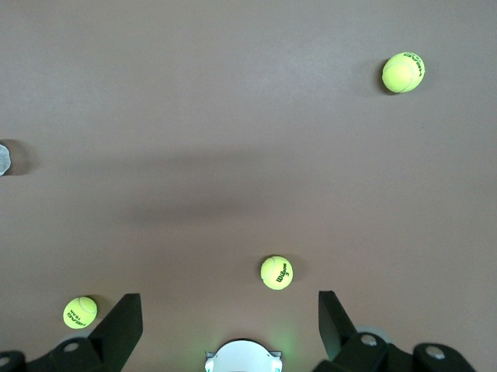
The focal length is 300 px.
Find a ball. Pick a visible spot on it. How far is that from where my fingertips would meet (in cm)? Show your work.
Where the fingertips would meet: pixel (230, 296), depth ≈ 16.4 cm
Ball: pixel (402, 75), depth ≈ 50.1 cm
Ahead = object depth - fingertip depth = 50.1 - 16.4 = 33.7 cm
Right of the fingertips ≈ 26.6 cm
Down from the fingertips ≈ -24.8 cm
Total distance = sqrt(ahead^2 + right^2 + down^2) = sqrt(33.7^2 + 26.6^2 + (-24.8)^2) = 49.6 cm
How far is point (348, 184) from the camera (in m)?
0.612
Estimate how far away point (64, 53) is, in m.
0.567
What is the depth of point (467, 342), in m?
0.700
